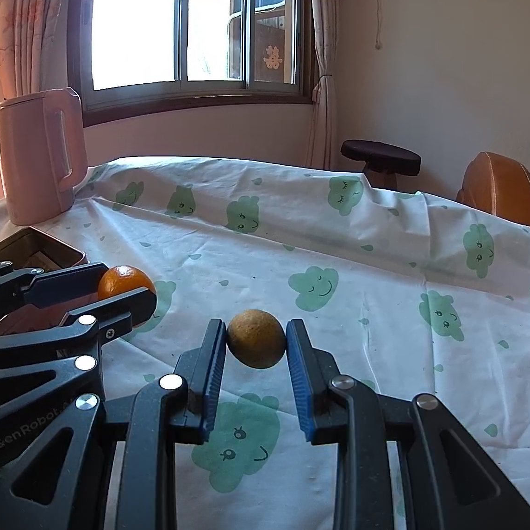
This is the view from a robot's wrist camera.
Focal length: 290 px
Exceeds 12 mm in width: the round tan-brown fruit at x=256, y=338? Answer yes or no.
Yes

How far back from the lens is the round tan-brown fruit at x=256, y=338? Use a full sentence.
The round tan-brown fruit at x=256, y=338 is at a depth of 113 mm.

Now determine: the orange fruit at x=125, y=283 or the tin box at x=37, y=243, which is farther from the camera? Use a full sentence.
Comparing the tin box at x=37, y=243 and the orange fruit at x=125, y=283, the more distant object is the tin box.

